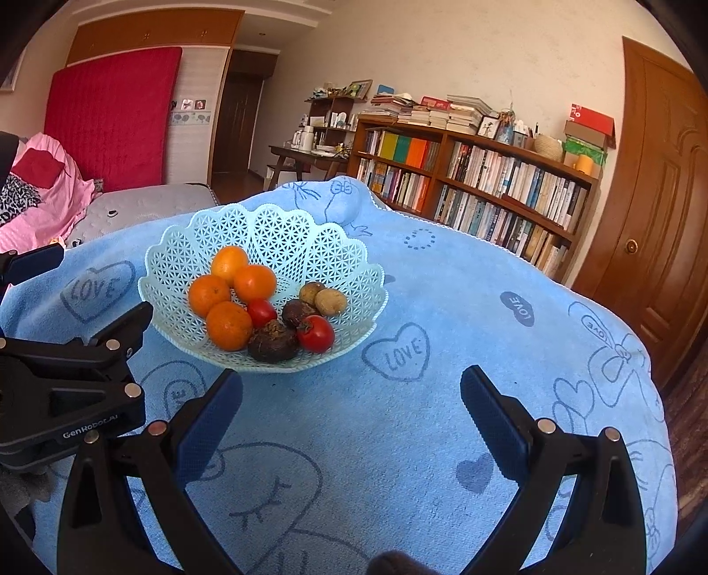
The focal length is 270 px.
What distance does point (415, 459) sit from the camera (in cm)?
15.8

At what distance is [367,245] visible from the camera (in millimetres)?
422

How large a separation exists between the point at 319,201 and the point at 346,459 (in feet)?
1.151

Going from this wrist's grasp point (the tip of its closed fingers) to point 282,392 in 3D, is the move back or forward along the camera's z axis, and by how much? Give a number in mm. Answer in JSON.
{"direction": "forward", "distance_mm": 56}

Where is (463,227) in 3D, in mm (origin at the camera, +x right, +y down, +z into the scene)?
(589, -341, 1332)

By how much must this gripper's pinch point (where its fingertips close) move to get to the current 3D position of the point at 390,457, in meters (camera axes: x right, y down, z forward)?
(0.025, 0.075, 0.029)

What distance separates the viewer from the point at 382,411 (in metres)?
0.189

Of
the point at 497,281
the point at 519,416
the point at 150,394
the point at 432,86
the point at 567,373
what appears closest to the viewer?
the point at 519,416

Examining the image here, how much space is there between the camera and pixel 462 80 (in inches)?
48.00

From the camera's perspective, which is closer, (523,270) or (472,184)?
(523,270)

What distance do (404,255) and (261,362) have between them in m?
0.291

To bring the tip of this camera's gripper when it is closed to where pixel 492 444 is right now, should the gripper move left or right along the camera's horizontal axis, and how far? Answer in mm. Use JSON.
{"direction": "right", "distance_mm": 48}

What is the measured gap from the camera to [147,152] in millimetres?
2097

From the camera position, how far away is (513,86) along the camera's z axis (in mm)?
921

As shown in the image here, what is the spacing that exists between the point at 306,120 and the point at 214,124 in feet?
4.365

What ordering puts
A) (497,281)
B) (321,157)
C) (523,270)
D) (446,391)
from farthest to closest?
1. (321,157)
2. (523,270)
3. (497,281)
4. (446,391)

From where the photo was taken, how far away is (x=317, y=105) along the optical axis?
236.1cm

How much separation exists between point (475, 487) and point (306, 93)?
3820 millimetres

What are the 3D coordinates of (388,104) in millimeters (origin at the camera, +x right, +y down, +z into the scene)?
(239, -1228, 1465)

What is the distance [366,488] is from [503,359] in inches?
7.98

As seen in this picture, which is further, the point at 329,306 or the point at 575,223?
the point at 575,223

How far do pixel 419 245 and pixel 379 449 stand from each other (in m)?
0.365

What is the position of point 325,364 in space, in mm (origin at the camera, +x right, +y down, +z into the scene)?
(-21, 59, 217)

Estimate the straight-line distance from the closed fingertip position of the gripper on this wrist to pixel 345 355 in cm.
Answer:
10.2

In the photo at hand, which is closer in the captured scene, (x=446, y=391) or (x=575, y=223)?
(x=446, y=391)

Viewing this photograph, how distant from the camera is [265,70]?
3.565m

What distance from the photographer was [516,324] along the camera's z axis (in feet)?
1.043
